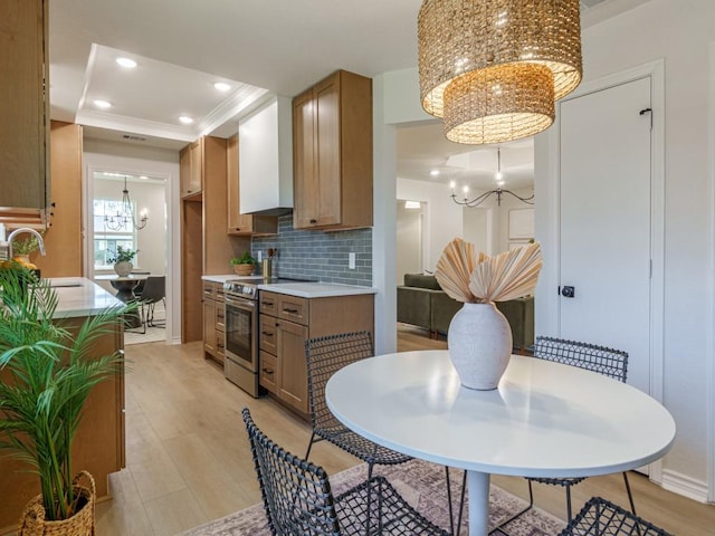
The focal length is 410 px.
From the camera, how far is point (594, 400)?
1.21m

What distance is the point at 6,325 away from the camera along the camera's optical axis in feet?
4.47

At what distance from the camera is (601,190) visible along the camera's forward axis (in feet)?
7.69

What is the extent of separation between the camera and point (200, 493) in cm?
207

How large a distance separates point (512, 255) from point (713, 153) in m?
1.48

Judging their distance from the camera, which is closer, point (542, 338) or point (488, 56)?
point (488, 56)

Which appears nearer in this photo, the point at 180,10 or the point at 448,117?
the point at 448,117

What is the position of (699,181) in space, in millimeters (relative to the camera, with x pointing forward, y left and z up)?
(1982, -1653, 418)

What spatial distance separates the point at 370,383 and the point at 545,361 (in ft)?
2.55

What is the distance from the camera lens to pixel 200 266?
18.4 feet

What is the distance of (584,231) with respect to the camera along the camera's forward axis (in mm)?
2420

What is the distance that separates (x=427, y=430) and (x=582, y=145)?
2141mm

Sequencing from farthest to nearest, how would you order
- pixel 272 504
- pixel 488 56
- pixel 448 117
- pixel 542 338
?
pixel 542 338 > pixel 448 117 > pixel 488 56 > pixel 272 504

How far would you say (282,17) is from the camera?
235 cm

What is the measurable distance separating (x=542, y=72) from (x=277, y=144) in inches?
105

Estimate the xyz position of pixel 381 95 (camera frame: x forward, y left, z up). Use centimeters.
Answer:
(317, -19, 133)

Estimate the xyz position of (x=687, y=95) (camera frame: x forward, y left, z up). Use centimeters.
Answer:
(201, -162, 85)

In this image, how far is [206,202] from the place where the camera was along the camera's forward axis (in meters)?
4.86

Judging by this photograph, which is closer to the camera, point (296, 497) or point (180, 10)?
point (296, 497)

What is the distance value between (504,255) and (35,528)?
6.03 ft

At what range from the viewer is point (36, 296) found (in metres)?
1.54

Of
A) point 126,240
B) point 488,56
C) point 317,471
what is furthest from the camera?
point 126,240

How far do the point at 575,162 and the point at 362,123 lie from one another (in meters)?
1.55
